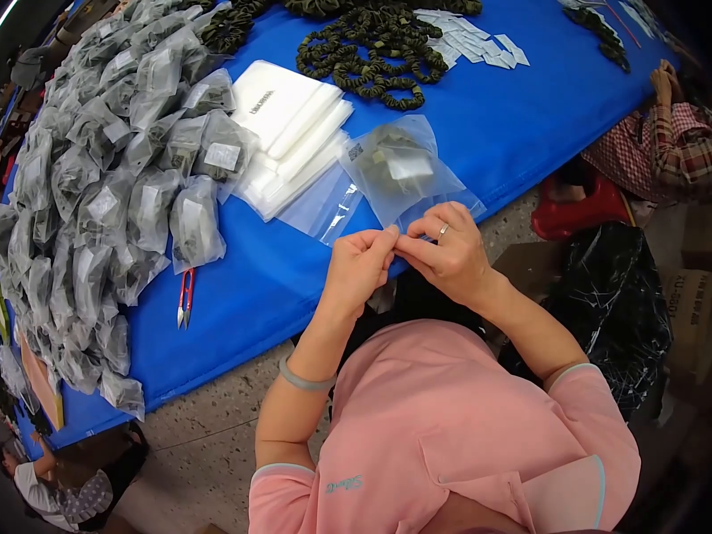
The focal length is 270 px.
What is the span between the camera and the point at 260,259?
346 millimetres

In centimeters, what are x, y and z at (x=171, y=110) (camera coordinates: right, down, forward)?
(-29.9, -26.4, 32.0)

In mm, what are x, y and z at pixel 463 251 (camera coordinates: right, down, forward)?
(106, -15, 253)

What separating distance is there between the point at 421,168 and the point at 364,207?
9.3 cm

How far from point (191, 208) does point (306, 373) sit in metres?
0.253

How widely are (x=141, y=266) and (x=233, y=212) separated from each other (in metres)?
0.171

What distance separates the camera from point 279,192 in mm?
338

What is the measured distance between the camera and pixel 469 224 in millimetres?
267

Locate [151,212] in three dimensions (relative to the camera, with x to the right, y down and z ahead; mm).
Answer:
(-281, -77, 294)

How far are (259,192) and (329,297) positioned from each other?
182 mm

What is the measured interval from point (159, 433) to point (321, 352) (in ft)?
6.123

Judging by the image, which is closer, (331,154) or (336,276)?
(336,276)

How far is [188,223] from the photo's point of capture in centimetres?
30.8

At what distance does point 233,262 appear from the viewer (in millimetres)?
348

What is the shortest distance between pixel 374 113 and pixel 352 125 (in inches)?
1.52

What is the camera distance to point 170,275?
345 millimetres

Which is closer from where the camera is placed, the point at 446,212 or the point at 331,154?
the point at 446,212

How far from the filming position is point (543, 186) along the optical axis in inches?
38.20

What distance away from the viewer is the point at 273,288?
0.347 metres

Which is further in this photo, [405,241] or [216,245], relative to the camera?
[216,245]

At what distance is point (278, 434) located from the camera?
0.279 m
